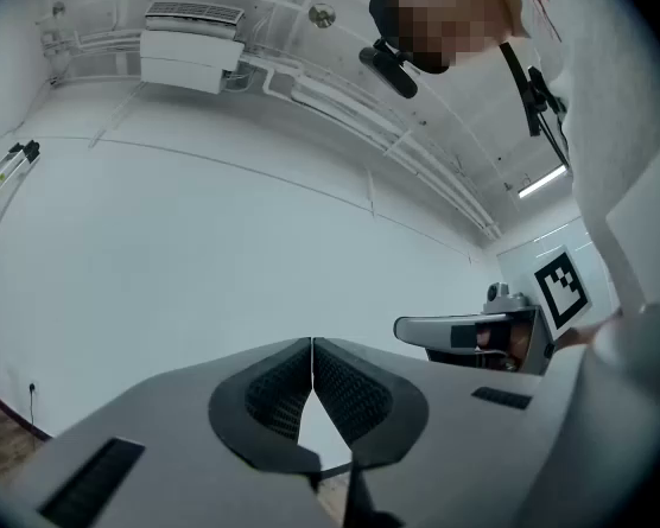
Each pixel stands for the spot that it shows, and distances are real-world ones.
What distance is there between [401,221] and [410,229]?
0.477ft

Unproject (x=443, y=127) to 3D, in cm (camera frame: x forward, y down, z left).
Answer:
(207.7, -201.4, -177.4)

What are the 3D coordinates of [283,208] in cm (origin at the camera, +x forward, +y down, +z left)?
(122.4, -40.4, 33.6)

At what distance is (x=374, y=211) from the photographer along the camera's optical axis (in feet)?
5.721

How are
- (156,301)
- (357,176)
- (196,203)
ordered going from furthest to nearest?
(357,176), (196,203), (156,301)

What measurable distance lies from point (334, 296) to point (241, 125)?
1.724 metres

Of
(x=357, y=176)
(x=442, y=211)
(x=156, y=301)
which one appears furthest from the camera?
(x=442, y=211)

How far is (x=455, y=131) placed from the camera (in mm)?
2079

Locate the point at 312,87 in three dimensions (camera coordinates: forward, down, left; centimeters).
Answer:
(109.1, -146.5, 10.5)

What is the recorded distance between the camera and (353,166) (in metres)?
1.845

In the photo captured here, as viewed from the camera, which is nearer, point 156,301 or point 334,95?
point 156,301

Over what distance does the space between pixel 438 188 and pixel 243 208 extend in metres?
2.355

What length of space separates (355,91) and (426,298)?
2.434 metres

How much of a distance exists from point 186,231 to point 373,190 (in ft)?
5.834

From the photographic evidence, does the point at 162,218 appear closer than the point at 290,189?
Yes

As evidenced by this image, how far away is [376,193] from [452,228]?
185.6 centimetres

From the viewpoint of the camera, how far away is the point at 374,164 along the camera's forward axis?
2.108 metres

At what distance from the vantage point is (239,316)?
2.895 ft

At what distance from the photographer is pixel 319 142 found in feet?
5.615

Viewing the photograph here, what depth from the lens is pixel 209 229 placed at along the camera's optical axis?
91.9 centimetres

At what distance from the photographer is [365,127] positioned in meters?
1.433

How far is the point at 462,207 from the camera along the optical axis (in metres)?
2.399

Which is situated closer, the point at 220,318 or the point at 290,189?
the point at 220,318
